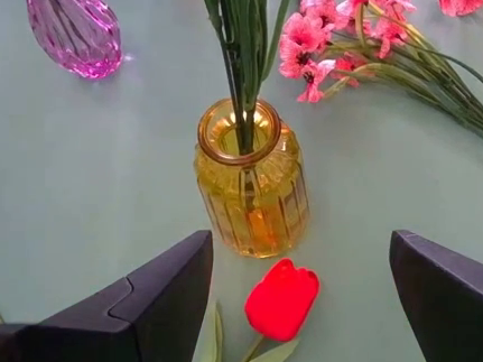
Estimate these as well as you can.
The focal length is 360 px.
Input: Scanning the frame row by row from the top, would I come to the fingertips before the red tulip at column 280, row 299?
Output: yes
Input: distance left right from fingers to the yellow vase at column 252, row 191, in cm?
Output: left by 2.2 centimetres
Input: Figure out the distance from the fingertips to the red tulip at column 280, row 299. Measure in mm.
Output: 120 millimetres
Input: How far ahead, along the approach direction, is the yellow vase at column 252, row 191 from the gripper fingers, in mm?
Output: 68 millimetres
